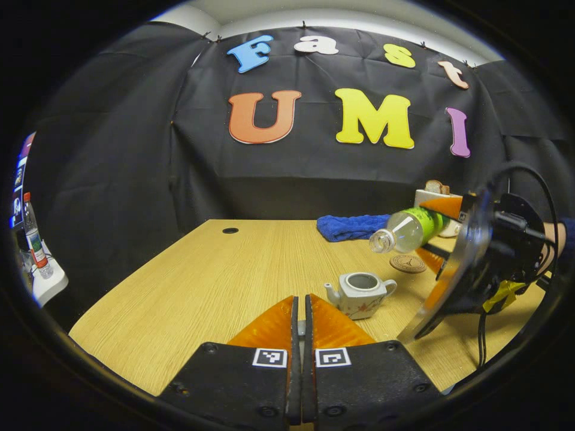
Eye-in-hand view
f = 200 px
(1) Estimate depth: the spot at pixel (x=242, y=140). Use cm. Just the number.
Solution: 67.6
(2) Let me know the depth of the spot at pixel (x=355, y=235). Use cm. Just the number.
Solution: 51.0
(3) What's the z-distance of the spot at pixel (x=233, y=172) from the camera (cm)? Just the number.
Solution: 69.4
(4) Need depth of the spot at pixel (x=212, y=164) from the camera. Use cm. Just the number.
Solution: 69.4
